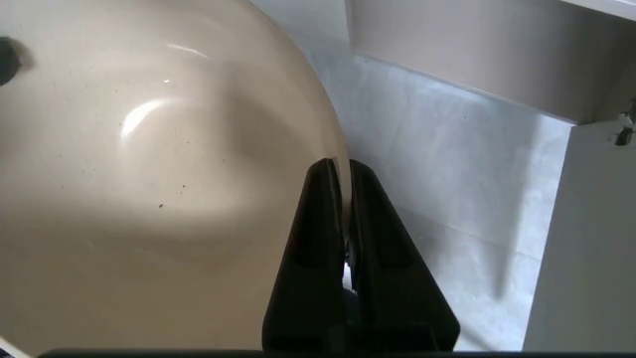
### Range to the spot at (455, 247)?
I'd say 67.3 cm.

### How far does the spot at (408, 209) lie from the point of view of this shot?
Maybe 68.3 cm.

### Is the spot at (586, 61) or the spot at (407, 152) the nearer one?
I'd say the spot at (586, 61).

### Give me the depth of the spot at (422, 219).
Its depth is about 68.0 cm.

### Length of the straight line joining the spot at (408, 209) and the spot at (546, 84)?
I'd say 32.3 cm.

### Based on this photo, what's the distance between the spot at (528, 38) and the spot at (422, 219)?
~36.7 cm

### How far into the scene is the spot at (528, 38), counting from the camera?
Somewhere near 48.9 cm.

